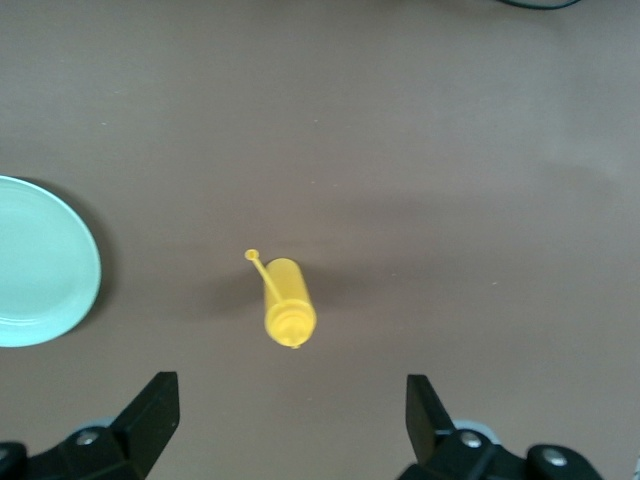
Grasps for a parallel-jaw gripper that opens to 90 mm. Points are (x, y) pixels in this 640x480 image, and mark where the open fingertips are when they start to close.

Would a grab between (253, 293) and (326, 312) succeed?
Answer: Yes

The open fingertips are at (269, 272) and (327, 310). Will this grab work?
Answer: No

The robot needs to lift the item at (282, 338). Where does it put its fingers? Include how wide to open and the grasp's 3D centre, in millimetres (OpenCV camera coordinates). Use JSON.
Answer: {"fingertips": [[248, 306], [329, 306]], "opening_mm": 80, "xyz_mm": [-33, 64, 385]}

